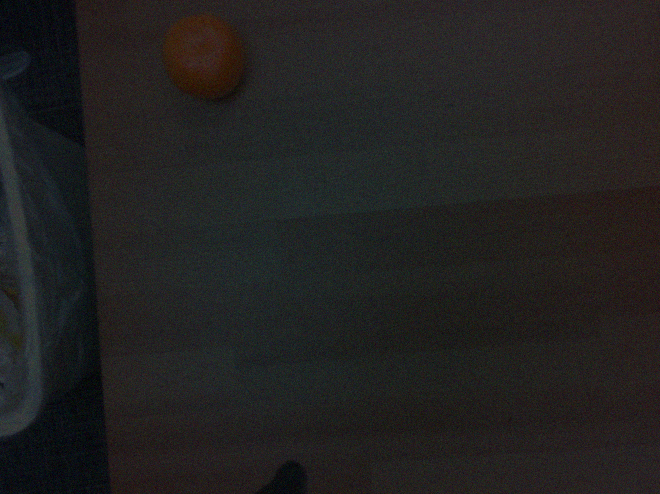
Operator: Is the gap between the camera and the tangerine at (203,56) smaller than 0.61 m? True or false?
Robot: true
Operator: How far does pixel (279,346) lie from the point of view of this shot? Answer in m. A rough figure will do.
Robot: roughly 0.43 m
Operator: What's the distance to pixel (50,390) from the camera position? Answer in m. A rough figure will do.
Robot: roughly 0.52 m
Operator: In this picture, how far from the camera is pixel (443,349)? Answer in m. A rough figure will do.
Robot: roughly 0.43 m
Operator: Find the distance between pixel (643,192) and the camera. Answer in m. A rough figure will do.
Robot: roughly 0.43 m
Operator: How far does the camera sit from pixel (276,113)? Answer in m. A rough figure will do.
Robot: roughly 0.44 m
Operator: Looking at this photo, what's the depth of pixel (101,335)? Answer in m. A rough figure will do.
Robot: roughly 0.44 m
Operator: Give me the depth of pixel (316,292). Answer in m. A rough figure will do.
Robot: roughly 0.43 m
